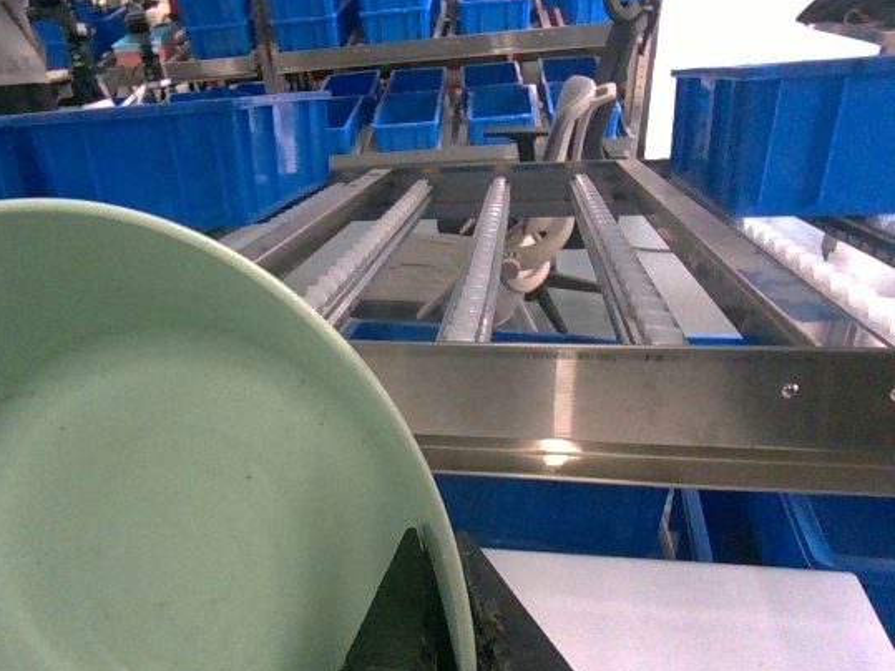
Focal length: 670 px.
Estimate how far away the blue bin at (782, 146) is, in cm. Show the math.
Physical span ≈ 16.5 cm
Edges: (782, 65), (782, 215)
Span in the image = 215 - 65 = 150 px
Distance from the camera = focal length × physical span / span in the image = 670 × 16.5 / 150 = 73.7 cm
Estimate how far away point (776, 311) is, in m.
0.48
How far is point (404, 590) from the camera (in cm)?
8.1
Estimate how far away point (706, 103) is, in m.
0.89
